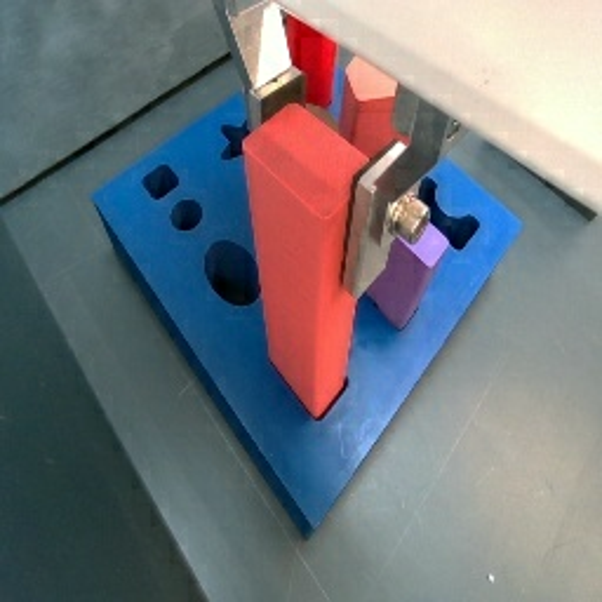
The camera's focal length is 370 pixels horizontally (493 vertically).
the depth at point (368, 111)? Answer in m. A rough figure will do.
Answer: Looks like 0.25 m.
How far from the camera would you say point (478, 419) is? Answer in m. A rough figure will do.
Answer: Roughly 0.26 m from the viewpoint.
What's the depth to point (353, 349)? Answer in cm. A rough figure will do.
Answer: 23 cm or so.
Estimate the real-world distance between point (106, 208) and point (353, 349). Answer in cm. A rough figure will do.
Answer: Looks like 19 cm.
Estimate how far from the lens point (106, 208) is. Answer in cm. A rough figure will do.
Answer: Point (106, 208) sits about 26 cm away.
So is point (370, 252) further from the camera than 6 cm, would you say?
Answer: yes
